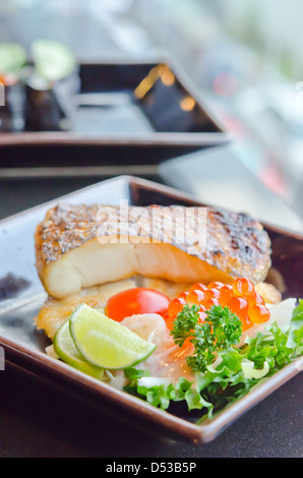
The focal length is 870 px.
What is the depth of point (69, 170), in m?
0.544
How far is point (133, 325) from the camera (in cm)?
37.4
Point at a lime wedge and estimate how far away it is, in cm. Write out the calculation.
Position in the image: (106, 340)
Endpoints: (69, 319), (143, 359)
Apparent span = sqrt((143 - 69)**2 + (359 - 319)**2) = 84 px
True span ~ 3.5 cm
Depth = focal length * true span / apparent span = 870 * 3.5 / 84 = 36.2 cm
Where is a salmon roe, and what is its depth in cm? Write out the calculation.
Position in the image: (224, 298)
Endpoints: (173, 299), (264, 303)
Apparent span = sqrt((264 - 173)**2 + (303 - 299)**2) = 91 px
True span ~ 4.0 cm
Depth = focal length * true span / apparent span = 870 * 4.0 / 91 = 38.2 cm
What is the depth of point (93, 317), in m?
0.366
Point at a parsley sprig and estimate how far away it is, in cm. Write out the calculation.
Position in the image: (206, 333)
Endpoints: (175, 342), (240, 322)
Apparent span = sqrt((240 - 175)**2 + (342 - 322)**2) = 68 px
True span ~ 2.8 cm
Depth = focal length * true span / apparent span = 870 * 2.8 / 68 = 35.8 cm
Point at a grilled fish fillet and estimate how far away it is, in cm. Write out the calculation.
Position in the image: (145, 248)
Endpoints: (36, 248), (269, 246)
Apparent span = sqrt((269 - 36)**2 + (248 - 246)**2) = 233 px
True span ~ 11.2 cm
Depth = focal length * true span / apparent span = 870 * 11.2 / 233 = 41.8 cm
